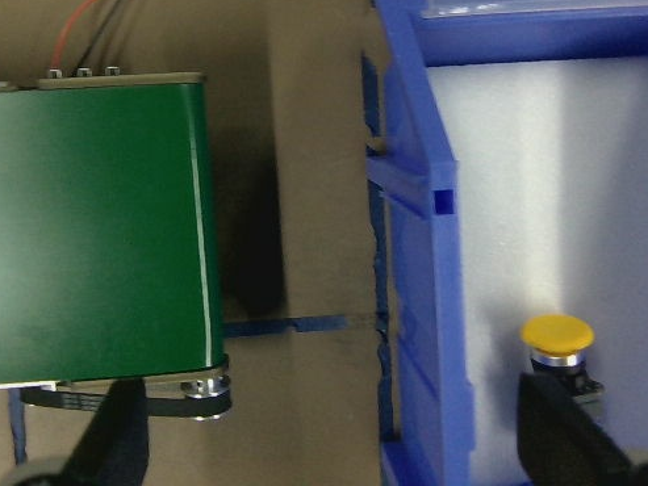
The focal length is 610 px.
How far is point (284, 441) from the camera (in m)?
0.405
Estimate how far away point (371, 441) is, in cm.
40.8
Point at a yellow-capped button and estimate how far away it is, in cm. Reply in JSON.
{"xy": [560, 335], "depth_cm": 34.9}
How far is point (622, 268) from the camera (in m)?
0.371
